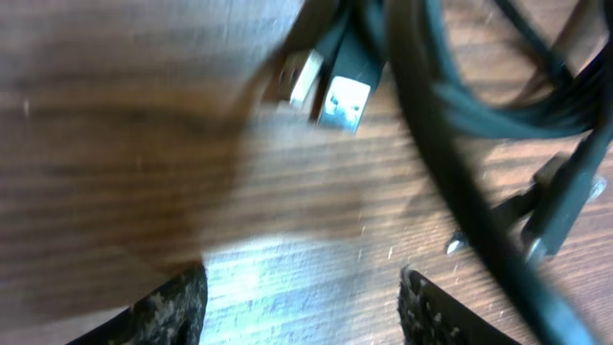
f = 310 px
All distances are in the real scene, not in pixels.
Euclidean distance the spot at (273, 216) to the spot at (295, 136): 2.6cm
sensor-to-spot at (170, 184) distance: 8.7cm
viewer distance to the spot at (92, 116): 7.7cm
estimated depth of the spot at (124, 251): 8.8cm
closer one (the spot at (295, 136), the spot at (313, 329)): The spot at (295, 136)
